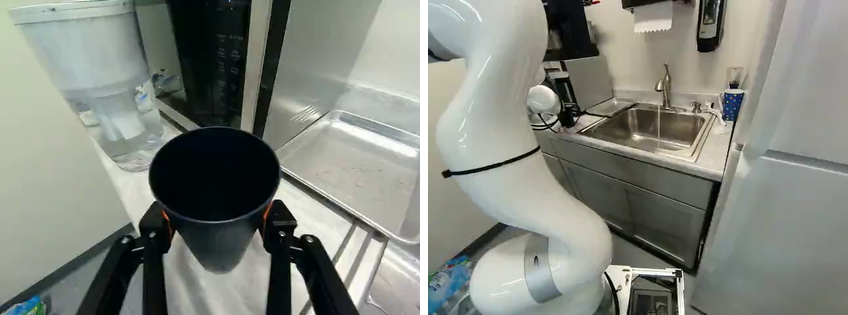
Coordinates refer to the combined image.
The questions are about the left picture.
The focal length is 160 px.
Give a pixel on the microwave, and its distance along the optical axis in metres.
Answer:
(220, 73), 0.210 metres

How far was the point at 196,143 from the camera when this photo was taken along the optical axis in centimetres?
14.4

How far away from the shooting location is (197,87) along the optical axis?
0.266 meters

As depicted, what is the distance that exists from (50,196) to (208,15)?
36.72 inches

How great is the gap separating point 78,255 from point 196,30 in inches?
52.33

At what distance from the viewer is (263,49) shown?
152mm

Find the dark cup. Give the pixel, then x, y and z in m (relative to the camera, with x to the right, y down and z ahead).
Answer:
(220,248), at (0.004, 0.062, 0.114)

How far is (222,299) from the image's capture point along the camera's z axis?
0.182m

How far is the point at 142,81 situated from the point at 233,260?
0.883ft

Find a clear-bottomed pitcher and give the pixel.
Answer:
(99, 59)

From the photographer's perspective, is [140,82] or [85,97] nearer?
[85,97]

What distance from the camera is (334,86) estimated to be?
0.357 m

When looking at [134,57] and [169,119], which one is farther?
[169,119]

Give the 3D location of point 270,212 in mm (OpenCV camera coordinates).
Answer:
(45, 40, 128)

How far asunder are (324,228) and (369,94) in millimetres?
400

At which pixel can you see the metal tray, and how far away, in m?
(354,173), 0.306 m

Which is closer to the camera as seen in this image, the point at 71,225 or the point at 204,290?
the point at 204,290

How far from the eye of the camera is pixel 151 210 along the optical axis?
141 millimetres

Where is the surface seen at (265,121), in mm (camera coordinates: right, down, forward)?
(72, -61, 227)

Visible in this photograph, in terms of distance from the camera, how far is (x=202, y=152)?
0.499 feet

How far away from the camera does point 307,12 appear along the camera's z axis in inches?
6.36
